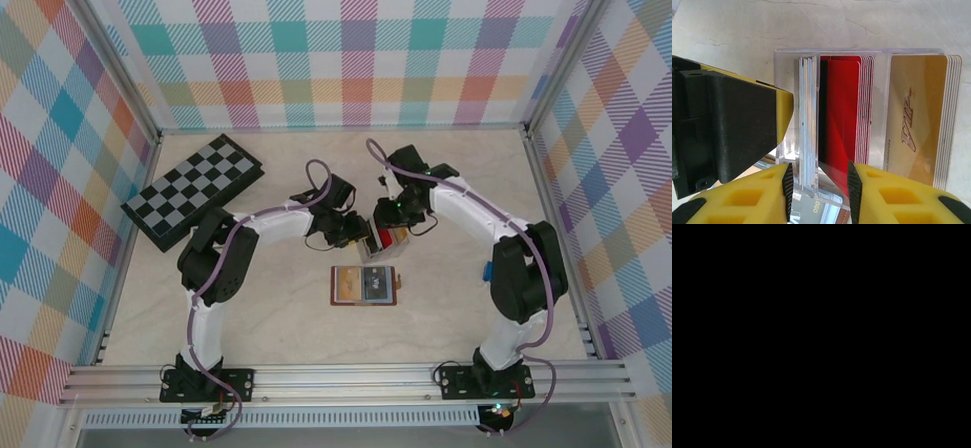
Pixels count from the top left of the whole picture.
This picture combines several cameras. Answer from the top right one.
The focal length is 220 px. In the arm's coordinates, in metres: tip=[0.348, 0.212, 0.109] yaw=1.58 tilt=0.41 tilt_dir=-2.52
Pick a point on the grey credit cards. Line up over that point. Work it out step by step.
Grey credit cards: at (808, 121)
Where the gripper would land: (836, 141)
Offset right in the image ≈ -0.018 m
Offset up in the image ≈ 0.013 m
Image right, in the arm's axes = (cos(yaw), sin(yaw)) = (cos(1.58), sin(1.58)) = (-0.009, 1.000)
Image up, in the arm's axes = (-sin(yaw), cos(yaw)) = (-1.000, -0.009)
Move = offset right × image right + offset up × image up = -0.018 × (-0.009, 1.000) + 0.013 × (-1.000, -0.009) = (-0.013, -0.018) m
Target = tip + move = (0.348, 0.212) + (-0.013, -0.018) = (0.335, 0.194) m
Length of the move = √((-0.013)² + (-0.018)²) = 0.022 m
Lined up to begin with (within 0.02 m)? 0.022 ≥ 0.02, so no
